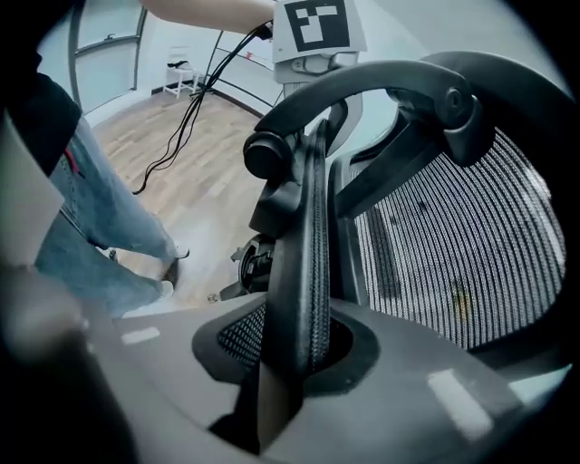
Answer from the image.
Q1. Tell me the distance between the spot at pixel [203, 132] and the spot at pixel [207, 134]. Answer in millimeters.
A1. 57 mm

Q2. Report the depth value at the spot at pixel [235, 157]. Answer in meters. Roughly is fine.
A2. 1.36 m

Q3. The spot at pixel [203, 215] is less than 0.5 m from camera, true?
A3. Nope

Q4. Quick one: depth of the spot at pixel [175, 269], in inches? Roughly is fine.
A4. 29 in

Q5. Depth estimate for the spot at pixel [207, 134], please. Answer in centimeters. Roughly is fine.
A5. 128 cm

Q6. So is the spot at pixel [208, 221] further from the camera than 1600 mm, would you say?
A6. Nope

